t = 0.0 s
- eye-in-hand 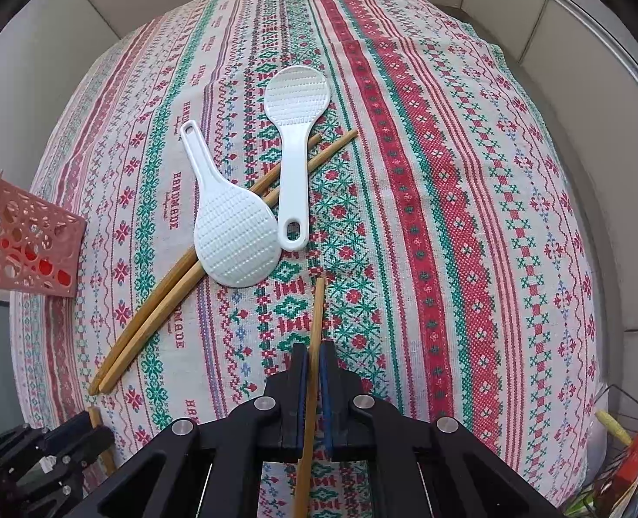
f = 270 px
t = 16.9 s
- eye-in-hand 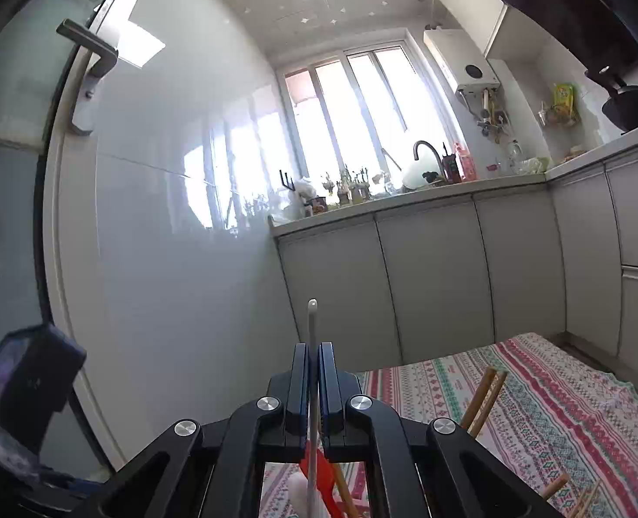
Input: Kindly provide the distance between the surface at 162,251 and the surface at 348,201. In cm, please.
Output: 127.8
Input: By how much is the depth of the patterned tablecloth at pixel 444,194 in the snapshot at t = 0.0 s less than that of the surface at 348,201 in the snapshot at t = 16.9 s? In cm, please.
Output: 147.9
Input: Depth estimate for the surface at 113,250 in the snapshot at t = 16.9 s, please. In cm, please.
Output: 36.5
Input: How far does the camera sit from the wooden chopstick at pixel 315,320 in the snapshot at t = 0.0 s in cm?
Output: 12.0
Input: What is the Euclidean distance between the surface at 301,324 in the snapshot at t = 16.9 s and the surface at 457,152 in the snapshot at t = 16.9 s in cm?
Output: 141.7
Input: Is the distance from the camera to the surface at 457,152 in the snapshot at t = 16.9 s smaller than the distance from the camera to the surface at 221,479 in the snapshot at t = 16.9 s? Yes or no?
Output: No.
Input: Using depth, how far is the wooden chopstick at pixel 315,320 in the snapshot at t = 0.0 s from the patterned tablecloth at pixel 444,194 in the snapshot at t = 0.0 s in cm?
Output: 9.9
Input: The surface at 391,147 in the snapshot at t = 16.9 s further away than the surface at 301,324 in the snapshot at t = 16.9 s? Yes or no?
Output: Yes.
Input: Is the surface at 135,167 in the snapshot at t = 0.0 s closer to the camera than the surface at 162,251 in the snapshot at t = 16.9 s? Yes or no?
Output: Yes.
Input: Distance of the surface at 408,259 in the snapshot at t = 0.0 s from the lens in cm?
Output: 13.0
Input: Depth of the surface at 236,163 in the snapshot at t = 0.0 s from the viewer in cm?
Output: 15.6
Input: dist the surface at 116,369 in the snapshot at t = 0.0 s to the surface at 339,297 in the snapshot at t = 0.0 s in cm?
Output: 15.3
